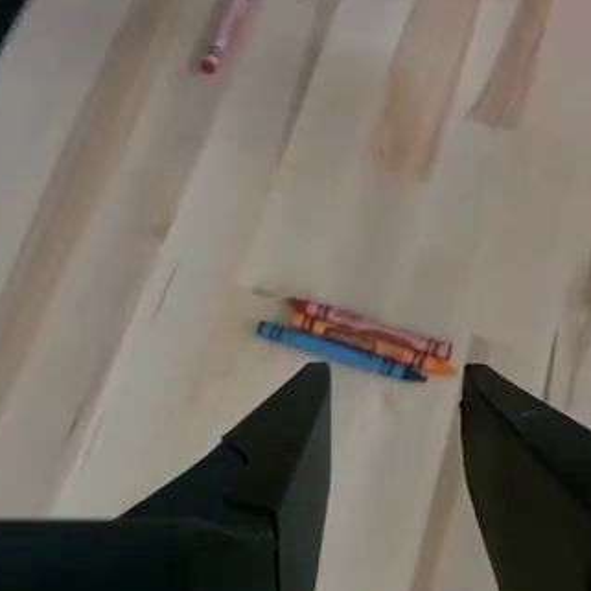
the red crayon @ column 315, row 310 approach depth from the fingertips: 20.0 centimeters
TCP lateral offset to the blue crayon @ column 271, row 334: Left by 5.2 centimeters
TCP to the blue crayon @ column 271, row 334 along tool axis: 19.2 centimeters
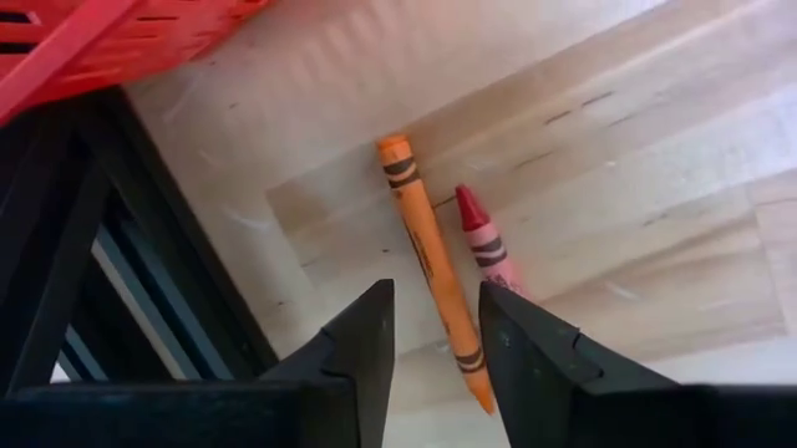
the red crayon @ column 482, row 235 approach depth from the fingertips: 1.2 centimeters
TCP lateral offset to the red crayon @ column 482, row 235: Right by 1.3 centimeters
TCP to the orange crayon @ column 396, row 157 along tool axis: 1.6 centimeters
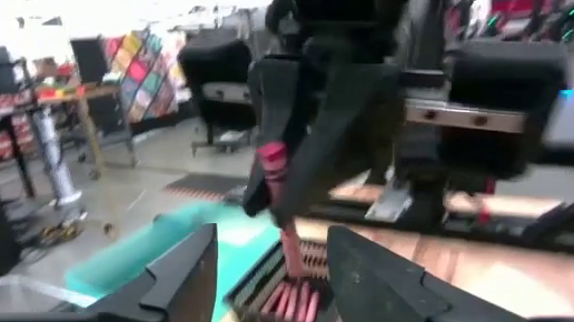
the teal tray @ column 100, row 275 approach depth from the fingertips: 31.5 centimeters
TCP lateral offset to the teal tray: Left by 20.2 centimeters
